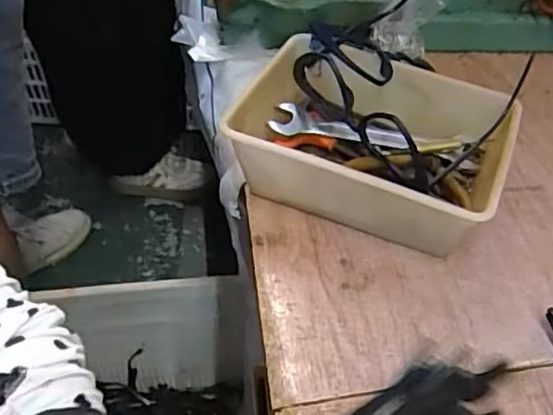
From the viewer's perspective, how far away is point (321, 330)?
41.0 centimetres

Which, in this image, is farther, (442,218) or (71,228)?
(71,228)

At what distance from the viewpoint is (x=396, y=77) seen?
0.501 metres

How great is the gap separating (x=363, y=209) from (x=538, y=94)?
28.5 cm

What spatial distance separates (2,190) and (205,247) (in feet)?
2.158

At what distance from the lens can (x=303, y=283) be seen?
439 millimetres

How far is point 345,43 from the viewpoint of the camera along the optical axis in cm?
52.3

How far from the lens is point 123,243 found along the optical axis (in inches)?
56.19

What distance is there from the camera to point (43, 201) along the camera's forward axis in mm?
1536

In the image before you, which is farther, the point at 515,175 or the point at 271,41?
the point at 271,41

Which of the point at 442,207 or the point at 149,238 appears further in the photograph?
the point at 149,238

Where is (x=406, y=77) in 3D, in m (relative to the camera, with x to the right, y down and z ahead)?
(0.109, -0.109, 0.503)

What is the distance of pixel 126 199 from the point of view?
1.499 meters

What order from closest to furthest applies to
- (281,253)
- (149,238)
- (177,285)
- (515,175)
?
(281,253)
(515,175)
(177,285)
(149,238)

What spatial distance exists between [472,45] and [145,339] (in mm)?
663

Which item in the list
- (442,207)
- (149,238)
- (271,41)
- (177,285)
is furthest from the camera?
(149,238)

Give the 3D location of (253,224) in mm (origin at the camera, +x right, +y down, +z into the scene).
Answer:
(-16, 13, 477)

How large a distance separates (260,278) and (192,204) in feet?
3.525

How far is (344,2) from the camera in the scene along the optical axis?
1.907 feet

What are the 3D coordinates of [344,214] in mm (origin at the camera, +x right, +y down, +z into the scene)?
(53, 5, 462)

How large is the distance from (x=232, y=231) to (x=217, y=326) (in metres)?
0.425

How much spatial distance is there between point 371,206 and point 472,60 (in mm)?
312

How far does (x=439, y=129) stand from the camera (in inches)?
20.24
